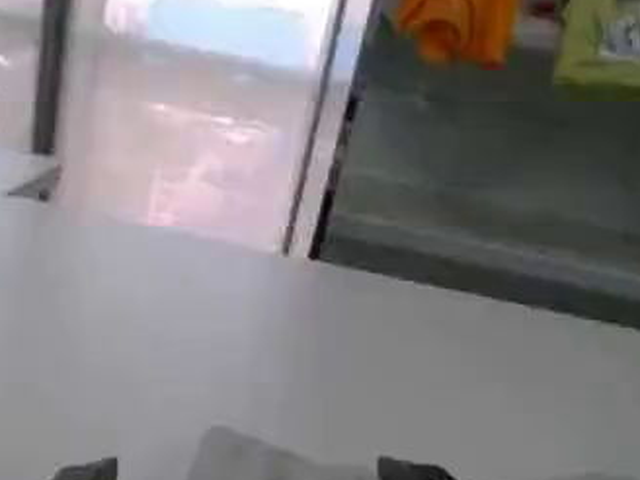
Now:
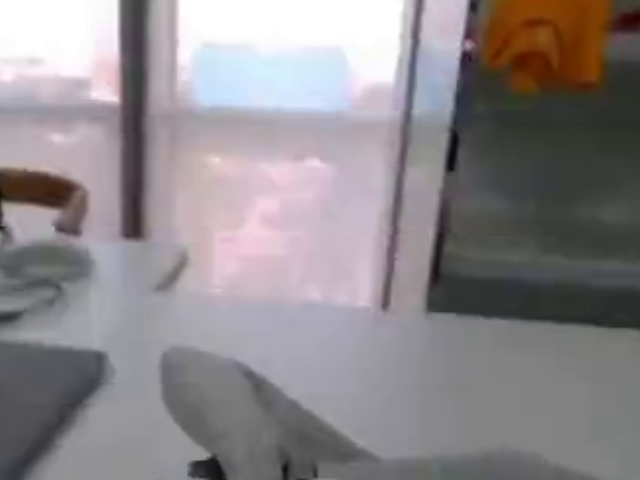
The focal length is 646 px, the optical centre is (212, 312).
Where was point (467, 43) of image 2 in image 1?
[381, 3]
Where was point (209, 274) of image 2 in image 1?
[116, 209]
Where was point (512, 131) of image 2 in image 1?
[424, 105]
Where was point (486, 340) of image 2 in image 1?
[322, 282]
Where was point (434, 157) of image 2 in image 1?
[336, 113]
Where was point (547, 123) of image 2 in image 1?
[458, 102]
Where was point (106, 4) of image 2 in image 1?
out of view
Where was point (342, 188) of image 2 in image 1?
[259, 139]
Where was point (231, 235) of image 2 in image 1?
[142, 172]
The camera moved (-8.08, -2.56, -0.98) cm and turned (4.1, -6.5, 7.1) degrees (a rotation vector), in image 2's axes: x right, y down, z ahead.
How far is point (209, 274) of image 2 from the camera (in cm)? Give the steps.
Same point in image 1: (116, 209)
Lens distortion: small
Corrected for the turn = (116, 209) rotated by (-4.1, 6.5, -7.1) degrees = (181, 265)
Parallax in x = 181 - 209 = -28 px
Pixels from centre = 181 - 212 = -31 px
Depth = (focal length * move right - pixels from centre * move ahead) / parallax = (646 * (-8.08) - (-31) * (-0.98)) / (-28) = (-5219.68 - 30.38) / (-28) = -5250.06 / (-28) = 187.5 cm
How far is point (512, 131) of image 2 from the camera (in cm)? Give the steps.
Same point in image 1: (424, 105)
Lens distortion: small
Corrected for the turn = (424, 105) rotated by (-4.1, 6.5, -7.1) degrees = (477, 118)
Parallax in x = 477 - 512 = -35 px
Pixels from centre = 477 - 212 = 265 px
Depth = (focal length * move right - pixels from centre * move ahead) / parallax = (646 * (-8.08) - 265 * (-0.98)) / (-35) = (-5219.68 - (-259.7)) / (-35) = -4959.98 / (-35) = 141.7 cm
